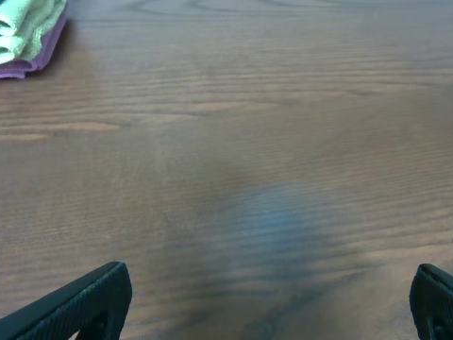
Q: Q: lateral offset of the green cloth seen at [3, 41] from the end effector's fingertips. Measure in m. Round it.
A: From here, 0.25 meters to the left.
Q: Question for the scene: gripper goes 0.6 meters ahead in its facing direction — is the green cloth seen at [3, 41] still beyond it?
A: No
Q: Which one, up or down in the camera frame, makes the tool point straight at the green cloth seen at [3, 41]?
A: The gripper should go up.
